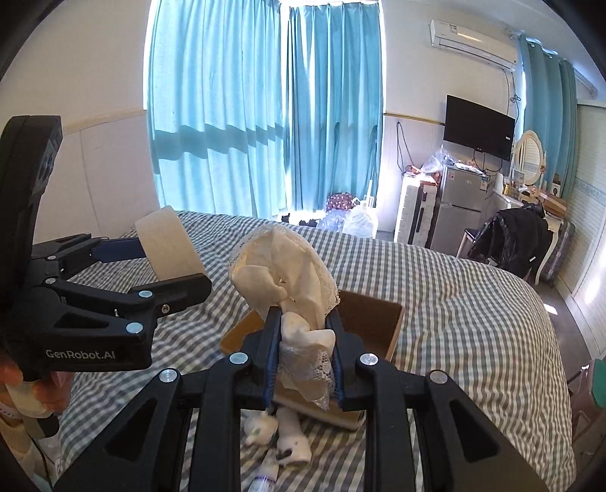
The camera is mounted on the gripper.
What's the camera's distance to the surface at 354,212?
68.2 in
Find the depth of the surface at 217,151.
50.8 in
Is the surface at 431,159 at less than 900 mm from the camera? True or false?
false
